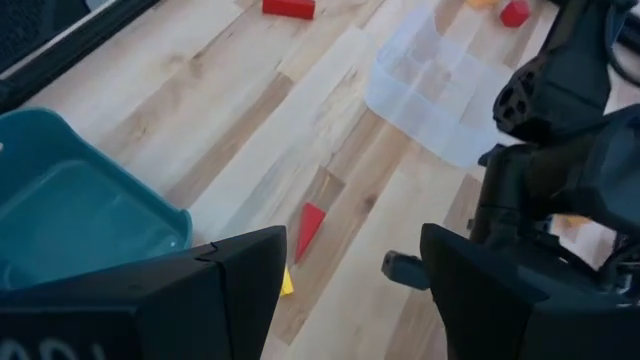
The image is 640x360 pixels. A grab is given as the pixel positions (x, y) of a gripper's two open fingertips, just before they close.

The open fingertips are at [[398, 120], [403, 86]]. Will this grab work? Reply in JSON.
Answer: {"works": true}

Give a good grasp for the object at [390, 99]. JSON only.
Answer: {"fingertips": [[427, 96], [428, 128]]}

